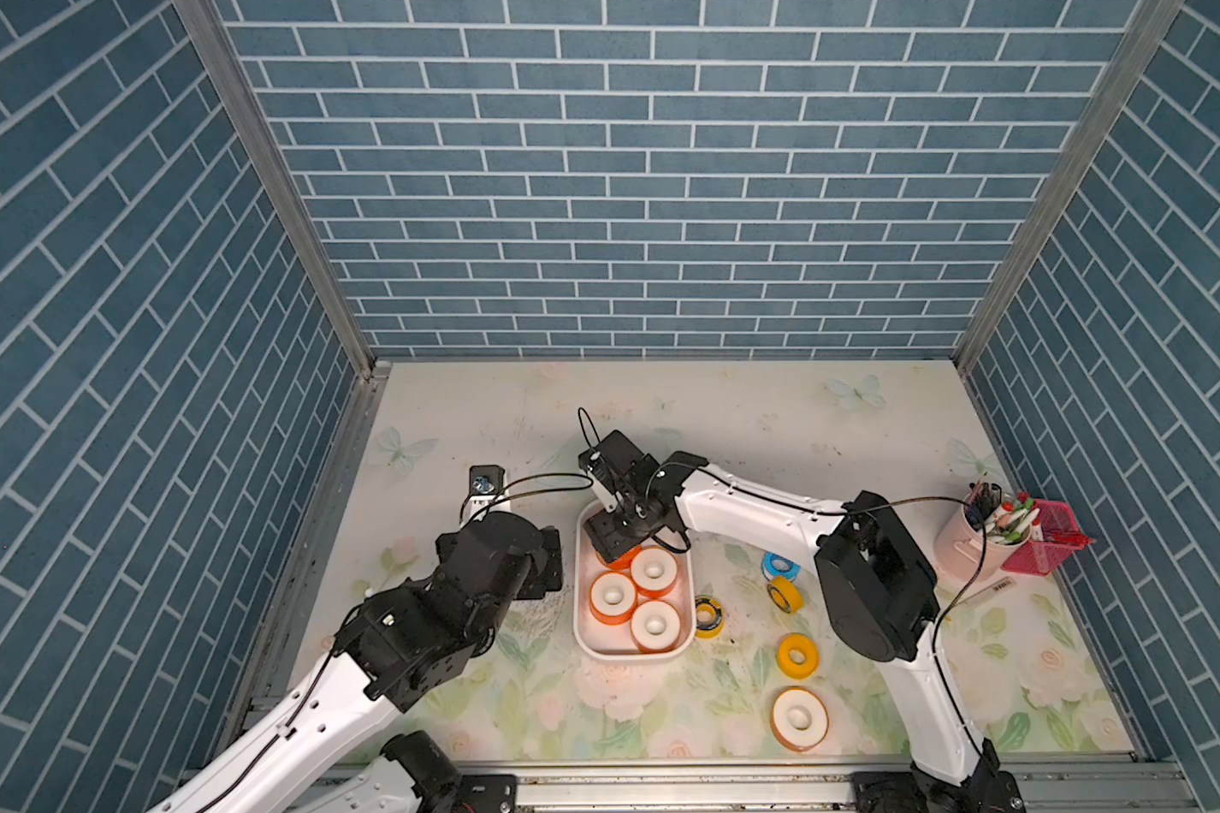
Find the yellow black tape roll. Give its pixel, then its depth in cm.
(708, 612), 90.8 cm
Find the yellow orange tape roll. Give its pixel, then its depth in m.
(796, 655), 0.874 m
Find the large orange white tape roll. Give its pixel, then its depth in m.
(612, 596), 0.919 m
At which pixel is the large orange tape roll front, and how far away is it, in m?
(800, 721), 0.820 m
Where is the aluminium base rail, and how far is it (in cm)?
(642, 809), 76.8 cm
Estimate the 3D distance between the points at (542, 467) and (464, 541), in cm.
54.9
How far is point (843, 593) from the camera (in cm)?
53.0
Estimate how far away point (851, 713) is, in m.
0.831
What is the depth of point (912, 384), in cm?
122.2
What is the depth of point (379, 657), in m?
0.481
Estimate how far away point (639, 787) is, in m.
0.780
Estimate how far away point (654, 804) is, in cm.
76.8
